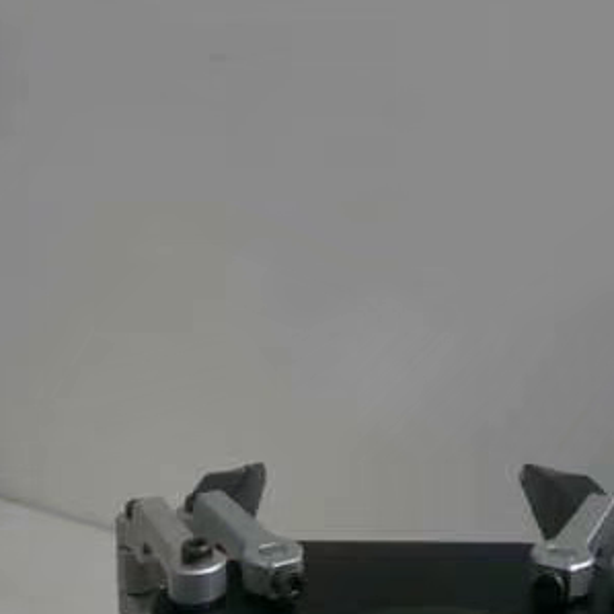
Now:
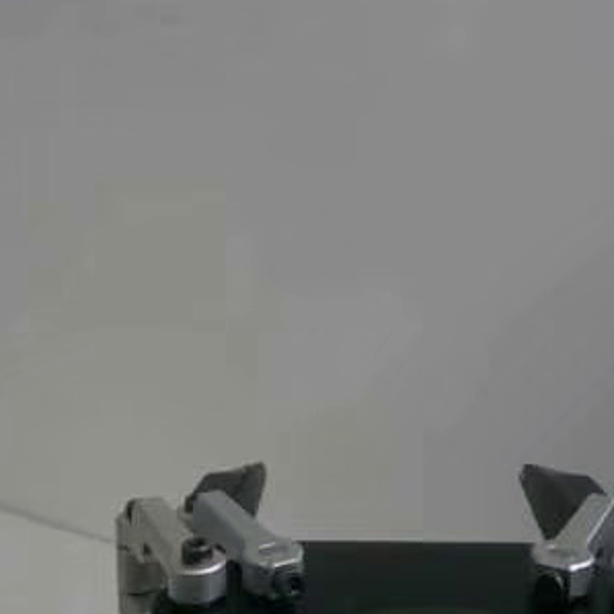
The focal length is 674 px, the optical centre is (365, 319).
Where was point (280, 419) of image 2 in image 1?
[336, 433]
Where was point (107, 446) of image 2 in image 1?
[175, 462]
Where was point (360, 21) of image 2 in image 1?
[400, 52]
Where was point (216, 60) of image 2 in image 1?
[265, 95]
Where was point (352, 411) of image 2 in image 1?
[404, 424]
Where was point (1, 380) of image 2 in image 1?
[75, 403]
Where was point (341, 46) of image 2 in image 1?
[383, 76]
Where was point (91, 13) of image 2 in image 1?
[147, 57]
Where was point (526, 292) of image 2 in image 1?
[569, 305]
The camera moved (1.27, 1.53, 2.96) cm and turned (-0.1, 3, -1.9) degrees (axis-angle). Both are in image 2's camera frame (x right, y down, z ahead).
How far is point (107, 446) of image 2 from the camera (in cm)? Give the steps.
Match in image 1: (175, 462)
Lens distortion: small
With the camera's turn undone = (175, 462) rotated by (0.1, -3, 1.9) degrees = (132, 456)
Disparity in x = 132 - 107 = 25 px
Pixels from centre = 132 - 365 = -233 px
Depth = (focal length * move right - pixels from centre * move ahead) / disparity = (674 * 1.27 - (-233) * 2.96) / 25 = (855.98 - (-689.68)) / 25 = 1545.66 / 25 = 61.8 cm
